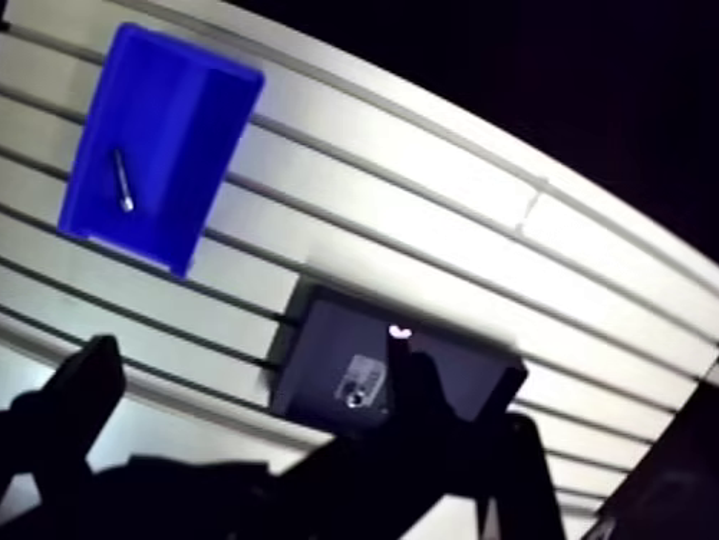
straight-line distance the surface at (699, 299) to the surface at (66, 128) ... 62.6 cm.
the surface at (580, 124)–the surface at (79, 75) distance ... 120.6 cm.
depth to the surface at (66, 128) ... 38.5 cm.
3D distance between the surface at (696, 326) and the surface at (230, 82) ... 52.4 cm.
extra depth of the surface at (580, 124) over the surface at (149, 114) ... 88.5 cm.
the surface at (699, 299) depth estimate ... 50.6 cm.
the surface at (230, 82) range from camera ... 37.2 cm.
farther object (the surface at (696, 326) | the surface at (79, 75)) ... The surface at (696, 326).
